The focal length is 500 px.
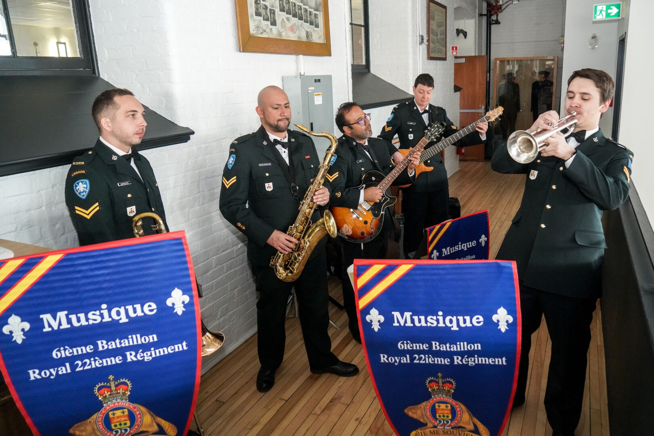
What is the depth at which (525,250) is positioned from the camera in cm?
232

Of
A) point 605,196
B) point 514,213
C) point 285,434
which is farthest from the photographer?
point 514,213

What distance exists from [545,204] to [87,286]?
73.6 inches

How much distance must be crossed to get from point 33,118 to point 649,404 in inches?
113

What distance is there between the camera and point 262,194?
294cm

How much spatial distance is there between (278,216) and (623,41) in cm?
535

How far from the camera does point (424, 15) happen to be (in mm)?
7176

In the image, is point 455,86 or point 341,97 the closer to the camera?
point 341,97

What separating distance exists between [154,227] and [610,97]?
2.10 m

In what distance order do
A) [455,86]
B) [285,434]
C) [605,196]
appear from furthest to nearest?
[455,86], [285,434], [605,196]

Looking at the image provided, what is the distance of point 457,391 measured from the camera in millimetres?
1625

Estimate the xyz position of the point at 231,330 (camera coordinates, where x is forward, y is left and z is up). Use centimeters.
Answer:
(357, 68, -80)

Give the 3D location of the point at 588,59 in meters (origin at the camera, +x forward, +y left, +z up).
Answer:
(7.48, -3.92, 2.37)

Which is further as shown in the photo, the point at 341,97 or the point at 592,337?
the point at 341,97

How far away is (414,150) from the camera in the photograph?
3879 millimetres

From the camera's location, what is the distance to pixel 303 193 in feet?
9.91

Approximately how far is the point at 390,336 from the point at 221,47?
2.40 meters

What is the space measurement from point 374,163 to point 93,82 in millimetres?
1912

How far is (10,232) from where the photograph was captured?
2297 millimetres

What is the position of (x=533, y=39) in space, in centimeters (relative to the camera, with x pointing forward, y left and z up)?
(1106, -458, 396)

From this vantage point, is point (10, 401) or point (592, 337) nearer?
point (10, 401)

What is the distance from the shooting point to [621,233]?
2527mm

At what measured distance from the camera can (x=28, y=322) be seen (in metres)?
1.49
